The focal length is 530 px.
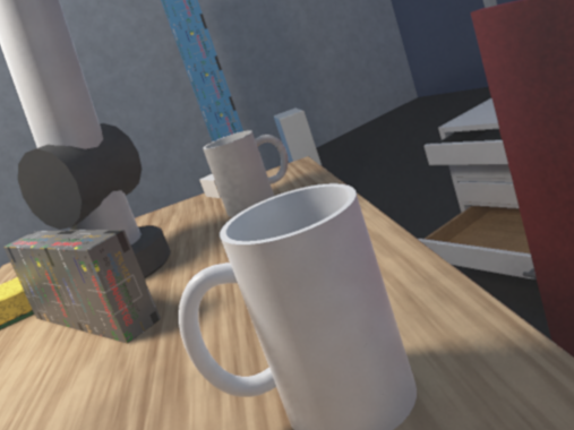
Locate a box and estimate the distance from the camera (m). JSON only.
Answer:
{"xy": [85, 282], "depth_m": 0.435}

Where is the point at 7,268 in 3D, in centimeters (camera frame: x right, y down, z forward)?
(-44.6, 8.7, 81.3)

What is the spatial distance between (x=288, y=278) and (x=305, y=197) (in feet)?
0.223

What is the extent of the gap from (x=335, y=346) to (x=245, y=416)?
9.2 cm

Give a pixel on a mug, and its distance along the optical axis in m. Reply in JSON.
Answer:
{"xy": [310, 317], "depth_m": 0.241}

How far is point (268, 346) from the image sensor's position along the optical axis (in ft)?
0.855

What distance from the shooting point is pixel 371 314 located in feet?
0.826

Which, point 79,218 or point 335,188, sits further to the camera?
point 79,218

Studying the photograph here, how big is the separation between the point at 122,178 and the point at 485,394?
1.400 feet

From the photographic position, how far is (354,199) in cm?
24.9

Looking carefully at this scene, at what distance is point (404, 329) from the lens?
0.338 metres

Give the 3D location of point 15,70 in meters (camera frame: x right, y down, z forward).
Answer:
(-0.275, -0.146, 0.501)

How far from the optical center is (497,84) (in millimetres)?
882

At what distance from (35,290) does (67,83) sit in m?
0.214

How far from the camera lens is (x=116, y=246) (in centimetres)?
42.6

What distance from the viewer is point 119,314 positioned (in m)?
0.428

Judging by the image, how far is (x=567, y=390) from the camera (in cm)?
25.7
